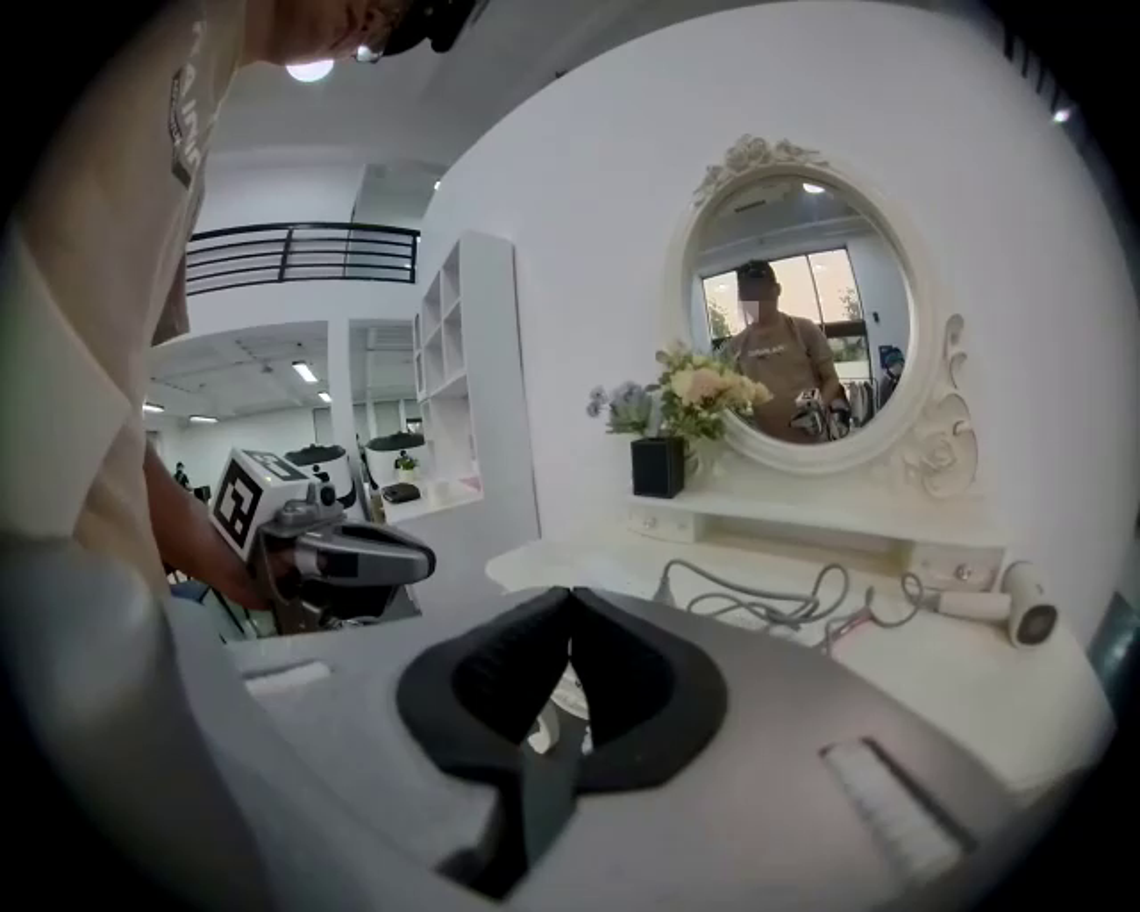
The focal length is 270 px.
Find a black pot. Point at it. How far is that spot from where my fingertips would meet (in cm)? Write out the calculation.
Where the fingertips would meet: at (552, 580), depth: about 10.7 cm
Black pot: at (658, 469), depth: about 53.8 cm
Forward = object depth - fingertip depth = 53.8 - 10.7 = 43.1 cm
Right of the fingertips: about 18.9 cm
Down from the fingertips: about -2.1 cm
Straight-line distance = sqrt(forward^2 + right^2 + down^2) = sqrt(43.1^2 + 18.9^2 + (-2.1)^2) = 47.1 cm
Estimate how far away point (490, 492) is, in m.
1.103
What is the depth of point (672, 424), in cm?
53.6
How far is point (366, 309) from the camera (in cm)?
226.3
